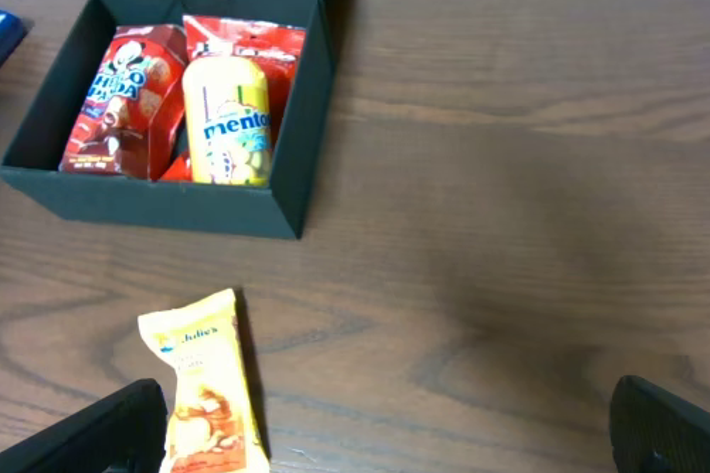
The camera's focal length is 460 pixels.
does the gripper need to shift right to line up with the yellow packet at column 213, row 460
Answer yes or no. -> no
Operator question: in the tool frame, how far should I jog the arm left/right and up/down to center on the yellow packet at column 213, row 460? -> 10.4 centimeters left; 16.6 centimeters down
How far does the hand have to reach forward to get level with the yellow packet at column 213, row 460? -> approx. 12.8 centimeters
